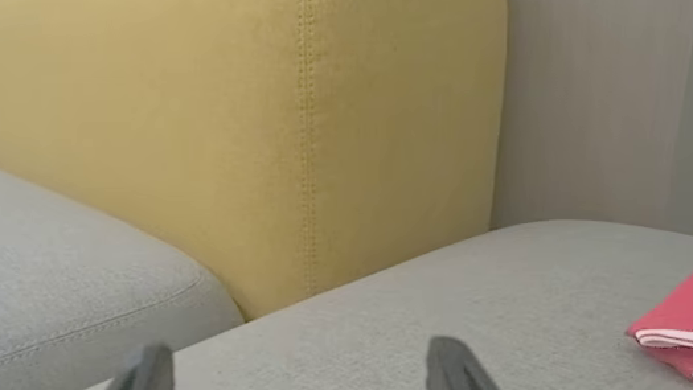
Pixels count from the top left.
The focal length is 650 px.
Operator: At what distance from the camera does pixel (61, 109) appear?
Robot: 88.1 cm
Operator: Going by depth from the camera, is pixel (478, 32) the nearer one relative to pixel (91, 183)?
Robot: Yes
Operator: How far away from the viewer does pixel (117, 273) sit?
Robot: 55.5 cm
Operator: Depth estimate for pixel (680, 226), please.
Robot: 69.7 cm
